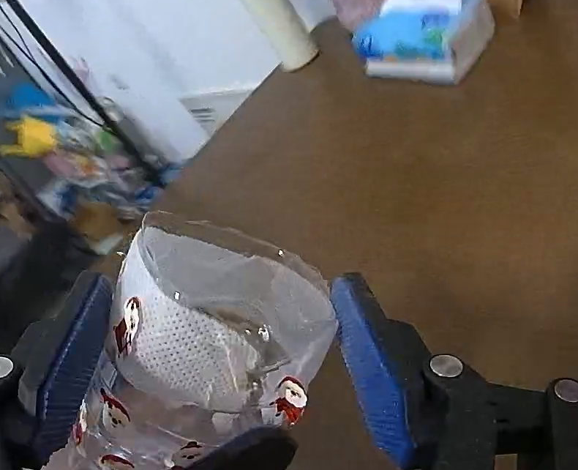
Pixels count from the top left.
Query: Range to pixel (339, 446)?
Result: 24.2 centimeters from the camera.
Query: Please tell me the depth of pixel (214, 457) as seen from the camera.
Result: Approximately 10.1 centimeters.
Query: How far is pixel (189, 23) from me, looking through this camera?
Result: Maybe 102.3 centimeters.
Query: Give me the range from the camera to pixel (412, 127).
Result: About 40.8 centimeters.
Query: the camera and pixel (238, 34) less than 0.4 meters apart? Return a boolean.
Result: false
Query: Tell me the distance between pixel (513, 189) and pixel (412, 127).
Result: That's roughly 14.0 centimeters.
